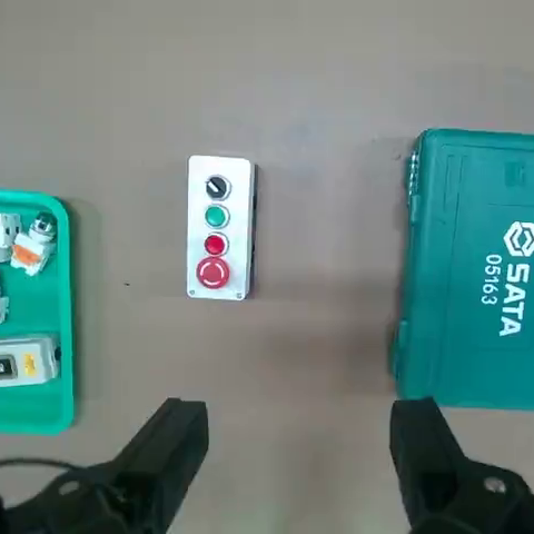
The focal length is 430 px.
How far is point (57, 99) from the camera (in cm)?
54.6
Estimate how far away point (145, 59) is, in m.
0.539
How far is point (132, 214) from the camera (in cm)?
57.3
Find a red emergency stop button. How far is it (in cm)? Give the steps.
Pixel: (213, 269)
Edge pixels: (196, 273), (228, 273)
Size in pixels = 228 - 196 = 32 px
True size ≈ 3.7 cm
Distance = focal length · true size / size in pixels = 430 · 3.7 / 32 = 49.7 cm
